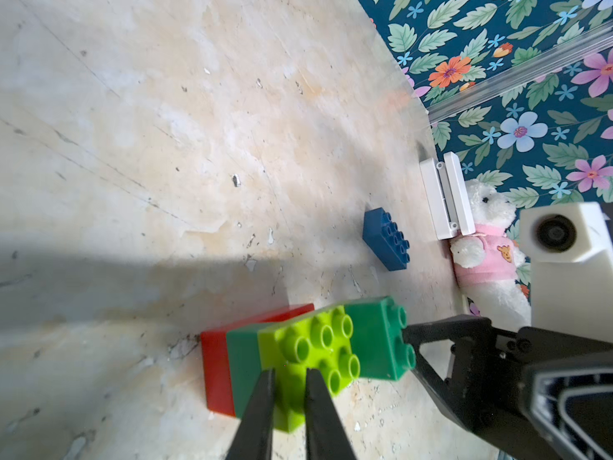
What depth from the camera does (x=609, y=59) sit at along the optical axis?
611mm

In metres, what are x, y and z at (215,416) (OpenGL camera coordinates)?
(-0.038, -0.073, -0.117)

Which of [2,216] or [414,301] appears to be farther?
[414,301]

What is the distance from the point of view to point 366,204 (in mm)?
275

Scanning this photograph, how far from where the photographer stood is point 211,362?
11.2cm

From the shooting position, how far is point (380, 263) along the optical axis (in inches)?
10.81

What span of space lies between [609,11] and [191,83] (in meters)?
0.85

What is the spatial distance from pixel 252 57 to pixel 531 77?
2.506 ft

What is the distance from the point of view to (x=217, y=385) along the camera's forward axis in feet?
0.36

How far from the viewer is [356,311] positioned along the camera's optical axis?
0.413 ft

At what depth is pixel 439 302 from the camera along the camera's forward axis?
40.5 cm

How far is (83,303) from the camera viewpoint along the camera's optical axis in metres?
0.09

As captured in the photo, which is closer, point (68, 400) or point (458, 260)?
point (68, 400)

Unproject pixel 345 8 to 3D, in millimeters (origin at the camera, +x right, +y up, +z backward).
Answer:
(48, 260, -348)

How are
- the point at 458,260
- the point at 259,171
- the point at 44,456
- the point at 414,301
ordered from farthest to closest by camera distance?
the point at 458,260 → the point at 414,301 → the point at 259,171 → the point at 44,456

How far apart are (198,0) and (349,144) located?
0.537 ft

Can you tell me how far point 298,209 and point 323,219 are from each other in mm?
29

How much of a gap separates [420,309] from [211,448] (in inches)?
11.14

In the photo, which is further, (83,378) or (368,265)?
(368,265)

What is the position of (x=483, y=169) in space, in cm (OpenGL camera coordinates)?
(44.9, 14.6, -73.5)

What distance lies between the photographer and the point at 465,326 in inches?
6.94

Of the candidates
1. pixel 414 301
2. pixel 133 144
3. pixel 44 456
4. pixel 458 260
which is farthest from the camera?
pixel 458 260
